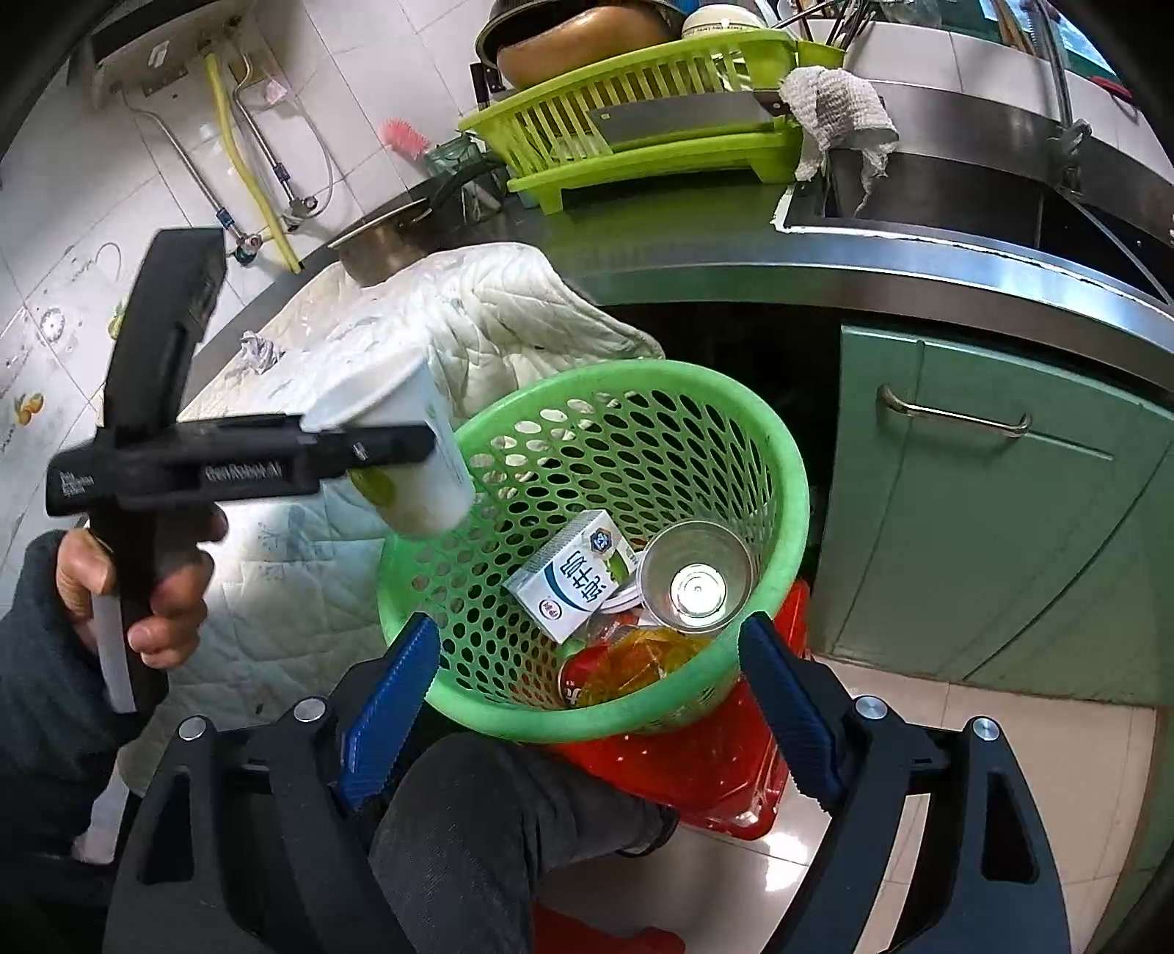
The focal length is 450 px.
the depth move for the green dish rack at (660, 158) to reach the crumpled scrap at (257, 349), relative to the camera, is farther
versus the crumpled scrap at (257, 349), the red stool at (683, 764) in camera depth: closer
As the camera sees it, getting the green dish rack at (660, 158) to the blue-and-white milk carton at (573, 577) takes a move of 9.1 centimetres left, 43.0 centimetres down and 0.2 centimetres forward.
